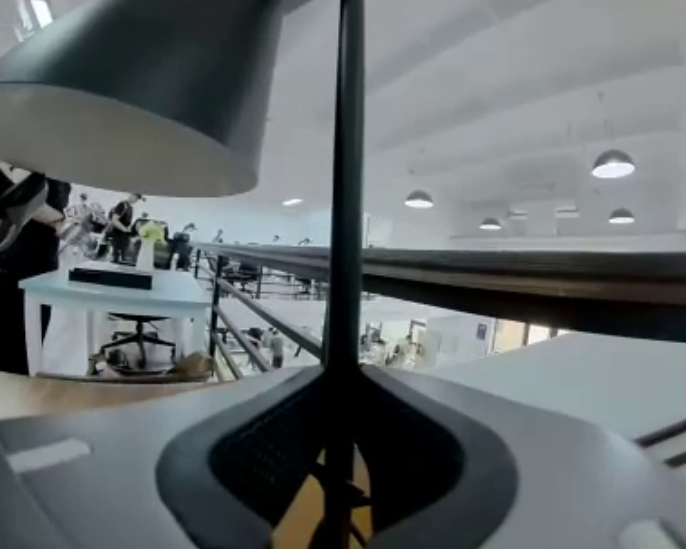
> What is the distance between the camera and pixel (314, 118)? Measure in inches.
about 195.7 inches
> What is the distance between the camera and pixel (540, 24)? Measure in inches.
about 76.3 inches
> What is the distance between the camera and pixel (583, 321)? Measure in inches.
about 7.1 inches
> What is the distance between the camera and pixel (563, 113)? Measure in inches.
about 127.6 inches
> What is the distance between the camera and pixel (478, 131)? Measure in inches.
about 173.1 inches
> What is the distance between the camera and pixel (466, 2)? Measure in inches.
about 77.3 inches
